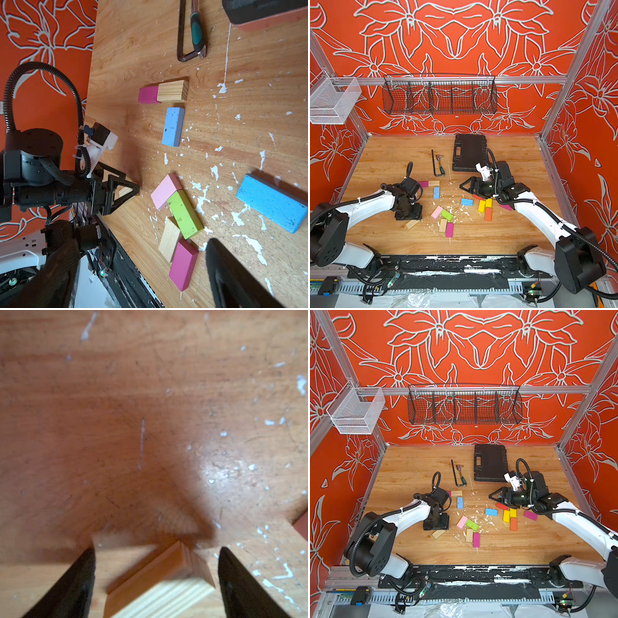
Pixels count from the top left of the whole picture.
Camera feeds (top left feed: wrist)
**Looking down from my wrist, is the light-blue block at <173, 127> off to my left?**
no

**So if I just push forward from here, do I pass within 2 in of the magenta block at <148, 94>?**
yes

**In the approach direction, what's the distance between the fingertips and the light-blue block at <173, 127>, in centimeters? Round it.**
21

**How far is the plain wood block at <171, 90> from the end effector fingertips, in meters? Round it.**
0.25

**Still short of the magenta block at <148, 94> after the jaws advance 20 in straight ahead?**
no

